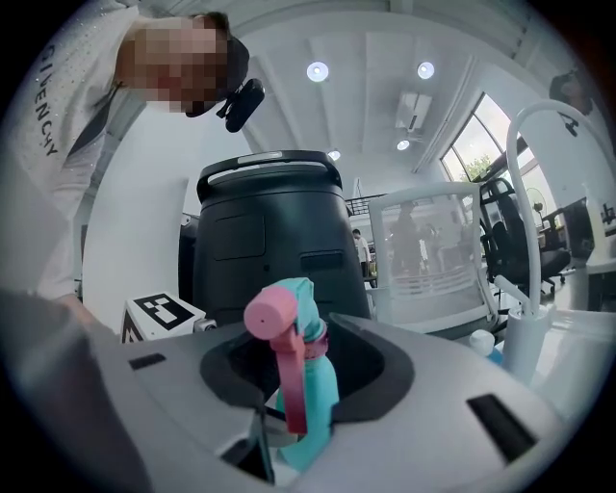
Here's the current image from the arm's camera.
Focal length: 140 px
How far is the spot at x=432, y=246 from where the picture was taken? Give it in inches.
~16.0 in.
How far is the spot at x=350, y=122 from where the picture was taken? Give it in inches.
~155.2 in.
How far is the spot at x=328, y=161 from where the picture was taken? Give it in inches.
~15.2 in.
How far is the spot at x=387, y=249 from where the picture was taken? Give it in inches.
~18.4 in.
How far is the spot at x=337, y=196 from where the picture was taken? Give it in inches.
~17.4 in.
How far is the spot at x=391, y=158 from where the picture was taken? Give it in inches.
~202.3 in.
